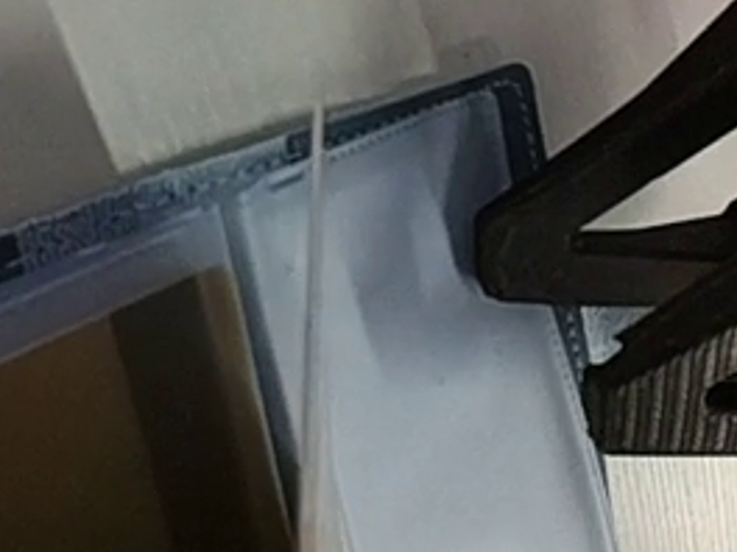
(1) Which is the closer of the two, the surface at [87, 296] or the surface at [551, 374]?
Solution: The surface at [87, 296]
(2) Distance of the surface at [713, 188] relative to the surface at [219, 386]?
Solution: Approx. 16.1 cm
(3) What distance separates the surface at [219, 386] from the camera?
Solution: Approx. 11.3 cm
